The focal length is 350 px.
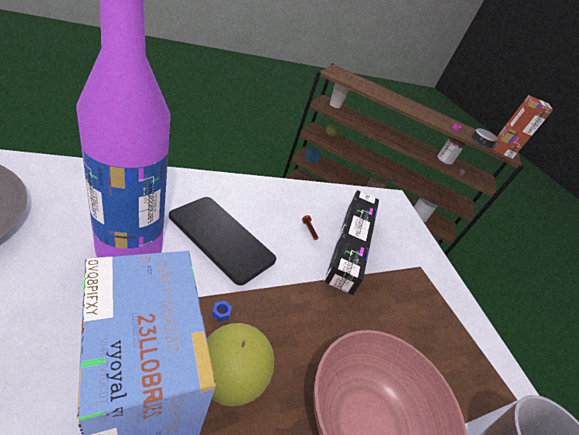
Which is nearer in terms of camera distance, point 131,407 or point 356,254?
point 131,407

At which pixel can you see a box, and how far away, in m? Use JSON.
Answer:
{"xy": [143, 351], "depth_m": 0.186}

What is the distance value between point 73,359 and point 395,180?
1.347m

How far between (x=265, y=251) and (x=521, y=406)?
1.070ft

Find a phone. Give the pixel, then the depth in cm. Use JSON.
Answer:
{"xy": [223, 239], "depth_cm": 47.2}

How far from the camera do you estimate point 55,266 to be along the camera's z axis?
38.6cm

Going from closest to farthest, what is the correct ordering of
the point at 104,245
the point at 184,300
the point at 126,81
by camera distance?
the point at 184,300
the point at 126,81
the point at 104,245

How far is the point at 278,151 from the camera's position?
7.202 ft

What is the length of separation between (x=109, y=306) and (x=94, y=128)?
0.162 m

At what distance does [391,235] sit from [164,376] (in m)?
0.487

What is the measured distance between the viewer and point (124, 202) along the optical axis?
337 millimetres

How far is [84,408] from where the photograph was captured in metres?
0.161

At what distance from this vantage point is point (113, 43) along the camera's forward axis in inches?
10.30

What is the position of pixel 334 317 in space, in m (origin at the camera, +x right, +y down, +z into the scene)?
(0.058, 0.127, 0.439)

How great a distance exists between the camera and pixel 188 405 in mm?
192

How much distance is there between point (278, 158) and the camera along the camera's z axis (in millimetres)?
2133

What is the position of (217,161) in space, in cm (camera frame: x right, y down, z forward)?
(-40.4, -31.5, 193.5)

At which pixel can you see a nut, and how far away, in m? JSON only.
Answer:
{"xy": [220, 316], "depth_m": 0.385}

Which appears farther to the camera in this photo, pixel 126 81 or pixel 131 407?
pixel 126 81

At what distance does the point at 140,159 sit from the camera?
312 mm
